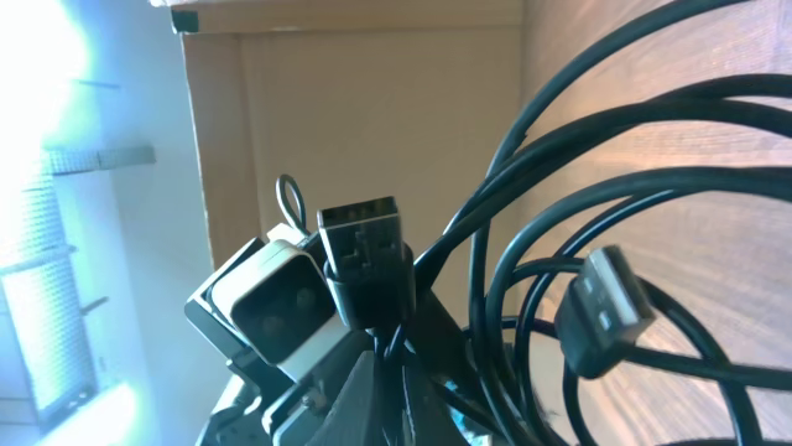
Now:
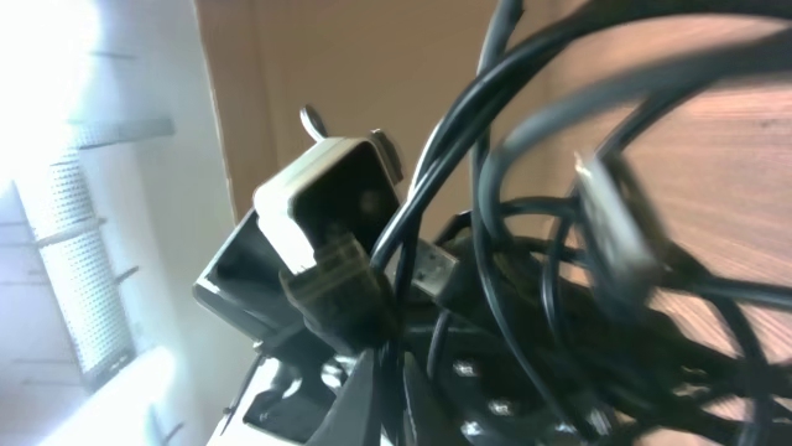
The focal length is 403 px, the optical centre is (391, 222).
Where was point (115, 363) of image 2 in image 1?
[74, 400]
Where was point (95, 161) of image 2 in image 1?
[70, 187]
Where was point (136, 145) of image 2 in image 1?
[114, 172]
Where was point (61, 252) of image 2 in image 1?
[25, 280]
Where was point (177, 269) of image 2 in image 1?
[148, 302]
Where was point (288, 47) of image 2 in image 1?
[272, 86]
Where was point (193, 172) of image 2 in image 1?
[172, 201]
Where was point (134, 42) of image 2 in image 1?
[119, 72]
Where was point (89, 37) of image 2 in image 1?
[74, 65]
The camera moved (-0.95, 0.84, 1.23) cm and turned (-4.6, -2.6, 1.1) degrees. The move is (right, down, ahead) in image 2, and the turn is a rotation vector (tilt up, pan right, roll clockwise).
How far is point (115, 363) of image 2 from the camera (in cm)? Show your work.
In image 1: (74, 400)
Lens distortion: small
Without the rotation = (74, 400) rotated by (4.6, 2.6, -1.1) degrees = (115, 363)
Disparity in x = 115 - 115 = 0 px, too small to triangulate
Depth by eye ≈ 297.7 cm
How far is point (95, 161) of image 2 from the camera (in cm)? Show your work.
In image 1: (70, 187)
Lens distortion: small
Without the rotation = (70, 187) rotated by (4.6, 2.6, -1.1) degrees = (95, 162)
Disparity in y = 162 - 161 = 1 px, too small to triangulate
Depth by eye ≈ 277.0 cm
